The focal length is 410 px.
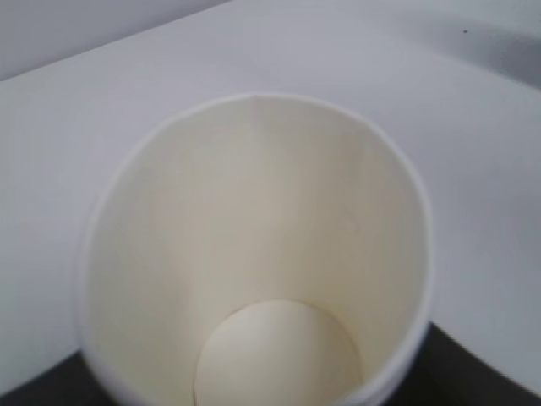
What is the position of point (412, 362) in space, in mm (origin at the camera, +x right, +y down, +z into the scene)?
(29, 35, 85)

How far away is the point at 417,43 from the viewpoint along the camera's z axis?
32.4cm

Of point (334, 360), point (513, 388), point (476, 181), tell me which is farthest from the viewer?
point (476, 181)

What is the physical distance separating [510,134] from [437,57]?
0.09 metres

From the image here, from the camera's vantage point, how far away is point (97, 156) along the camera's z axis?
25.7 centimetres

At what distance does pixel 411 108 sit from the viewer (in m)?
0.27

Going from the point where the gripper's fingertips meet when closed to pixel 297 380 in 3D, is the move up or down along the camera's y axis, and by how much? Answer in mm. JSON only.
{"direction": "down", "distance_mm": 37}

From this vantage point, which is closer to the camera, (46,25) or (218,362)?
(218,362)

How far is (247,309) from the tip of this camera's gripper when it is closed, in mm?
50

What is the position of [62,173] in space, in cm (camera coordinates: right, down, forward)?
(-12.2, -0.9, 24.6)

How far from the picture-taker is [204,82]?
313 millimetres

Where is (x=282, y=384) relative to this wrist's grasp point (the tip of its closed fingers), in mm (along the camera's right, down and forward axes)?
(2, 39, 30)

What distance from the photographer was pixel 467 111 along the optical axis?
0.851 ft

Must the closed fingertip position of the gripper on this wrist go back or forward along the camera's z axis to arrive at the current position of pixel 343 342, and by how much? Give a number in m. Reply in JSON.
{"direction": "forward", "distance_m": 0.036}

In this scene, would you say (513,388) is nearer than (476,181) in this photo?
Yes

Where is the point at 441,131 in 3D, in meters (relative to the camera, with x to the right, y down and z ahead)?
(0.101, -0.034, 0.248)

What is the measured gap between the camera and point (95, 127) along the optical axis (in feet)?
0.92

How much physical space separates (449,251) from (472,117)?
0.353 feet

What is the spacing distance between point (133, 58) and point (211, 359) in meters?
0.28

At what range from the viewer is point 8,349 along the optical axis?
0.17 meters

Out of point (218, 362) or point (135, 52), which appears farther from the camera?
point (135, 52)

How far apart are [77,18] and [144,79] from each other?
0.10m

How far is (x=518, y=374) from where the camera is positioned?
0.485 ft

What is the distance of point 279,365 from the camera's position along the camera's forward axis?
154mm

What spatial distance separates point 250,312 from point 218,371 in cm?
2.4

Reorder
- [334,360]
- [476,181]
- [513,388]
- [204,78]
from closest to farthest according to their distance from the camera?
[513,388]
[334,360]
[476,181]
[204,78]

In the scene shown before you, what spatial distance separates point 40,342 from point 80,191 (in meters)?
0.09
